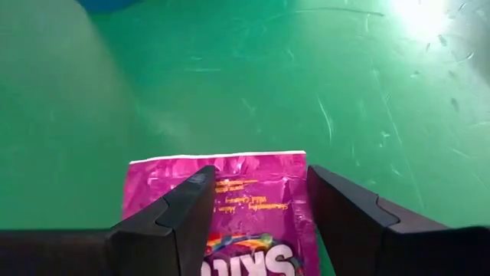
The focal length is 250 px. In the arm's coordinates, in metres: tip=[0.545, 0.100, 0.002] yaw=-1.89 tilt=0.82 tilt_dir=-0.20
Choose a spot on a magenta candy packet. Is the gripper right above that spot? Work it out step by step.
Magenta candy packet: at (256, 169)
Going straight down, the gripper lands at: (267, 179)
Offset right in the image ≈ -0.005 m
Offset up in the image ≈ 0.005 m
Image right, in the arm's axes = (cos(yaw), sin(yaw)) = (cos(-1.89), sin(-1.89)) = (-0.314, -0.949)
Image up, in the arm's axes = (-sin(yaw), cos(yaw)) = (0.949, -0.314)
Move = offset right × image right + offset up × image up = -0.005 × (-0.314, -0.949) + 0.005 × (0.949, -0.314) = (0.006, 0.003) m
Goal = tip + move = (0.545, 0.100) + (0.006, 0.003) = (0.551, 0.103) m
Distance to move = √(0.006² + 0.003²) = 0.007 m
Lined up (within 0.02 m)? 0.007 < 0.02, so yes
